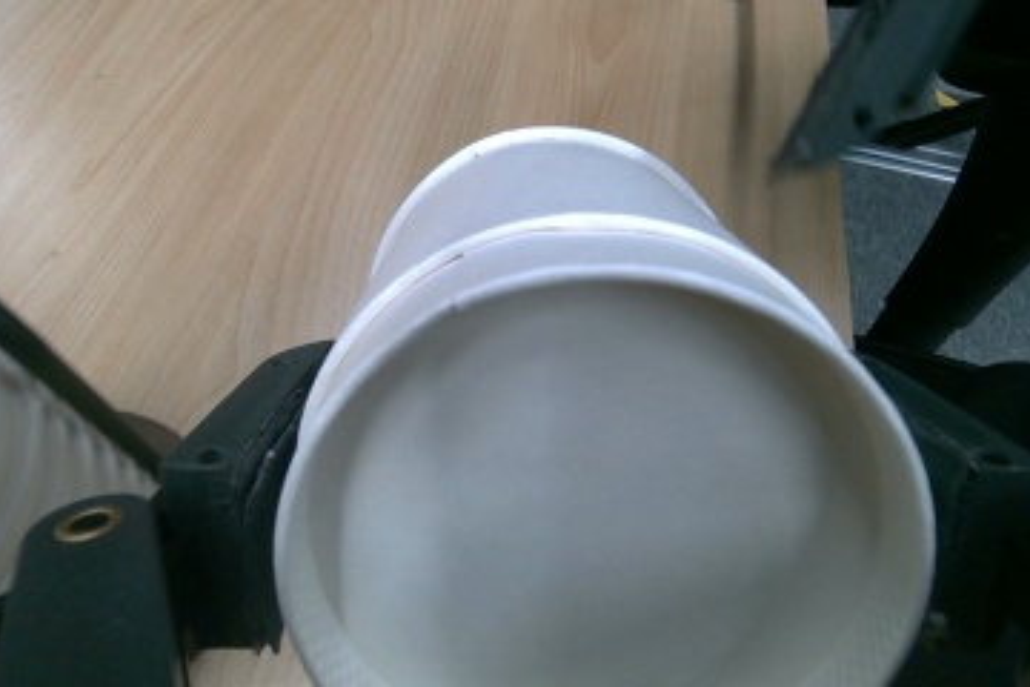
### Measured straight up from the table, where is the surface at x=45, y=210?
0.0 cm.

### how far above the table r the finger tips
12.4 cm.

